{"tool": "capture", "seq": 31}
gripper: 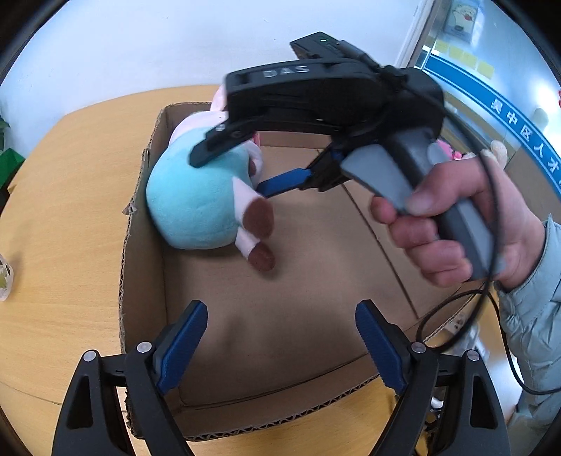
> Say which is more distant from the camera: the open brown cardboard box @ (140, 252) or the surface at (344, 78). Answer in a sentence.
It would be the open brown cardboard box @ (140, 252).
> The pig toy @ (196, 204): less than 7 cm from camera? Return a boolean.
false
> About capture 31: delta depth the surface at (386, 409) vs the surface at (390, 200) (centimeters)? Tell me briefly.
Roughly 4.2 cm farther from the camera.
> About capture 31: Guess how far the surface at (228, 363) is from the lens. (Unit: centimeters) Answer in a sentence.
The surface at (228, 363) sits about 15.2 cm away.
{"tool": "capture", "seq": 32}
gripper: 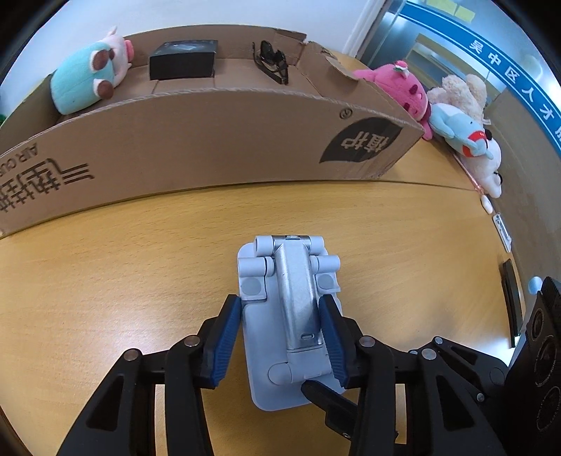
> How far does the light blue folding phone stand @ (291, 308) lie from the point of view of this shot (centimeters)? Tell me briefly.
Depth: 11.2 cm.
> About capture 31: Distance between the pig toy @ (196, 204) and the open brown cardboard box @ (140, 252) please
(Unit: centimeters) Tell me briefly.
Just about 5.4 cm.
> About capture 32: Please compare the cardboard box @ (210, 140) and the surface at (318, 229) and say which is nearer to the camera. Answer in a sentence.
The cardboard box @ (210, 140) is closest.
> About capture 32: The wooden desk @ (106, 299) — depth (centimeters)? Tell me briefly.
Maybe 10.6 cm.
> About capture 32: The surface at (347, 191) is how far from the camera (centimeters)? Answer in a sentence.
The camera is 20.3 cm from the surface at (347, 191).
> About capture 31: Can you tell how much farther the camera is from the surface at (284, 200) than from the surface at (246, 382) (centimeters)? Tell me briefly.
by 12.4 cm
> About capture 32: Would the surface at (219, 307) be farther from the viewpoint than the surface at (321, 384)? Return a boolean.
true
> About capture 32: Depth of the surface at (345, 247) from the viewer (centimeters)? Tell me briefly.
17.3 cm or so.
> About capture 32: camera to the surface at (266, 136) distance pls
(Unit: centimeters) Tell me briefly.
Roughly 12.5 cm from the viewpoint.
